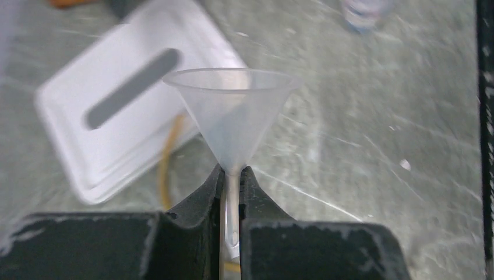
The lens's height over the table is 312 millimetres.
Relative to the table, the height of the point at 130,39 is 15 millimetres.
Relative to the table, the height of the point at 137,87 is 15 millimetres.
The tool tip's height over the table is 166 millimetres.
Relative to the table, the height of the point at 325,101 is 0 millimetres.
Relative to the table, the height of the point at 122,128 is 15 millimetres.
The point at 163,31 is 15 millimetres above the table.
